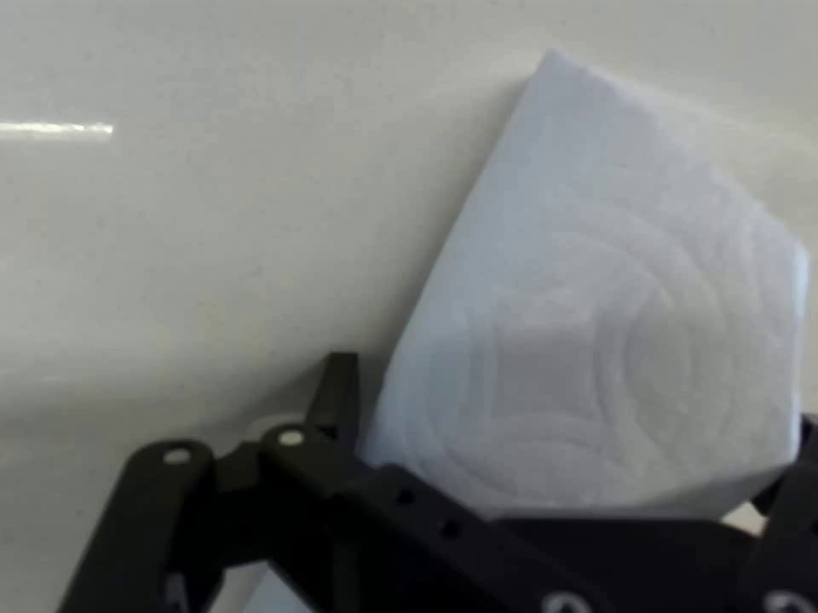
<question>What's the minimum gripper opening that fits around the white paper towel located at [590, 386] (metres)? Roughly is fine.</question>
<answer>To grasp the white paper towel located at [590, 386], the gripper must open about 0.08 metres.</answer>
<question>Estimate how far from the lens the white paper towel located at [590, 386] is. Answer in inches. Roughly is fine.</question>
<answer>Measured from the camera, the white paper towel located at [590, 386] is 5 inches away.</answer>
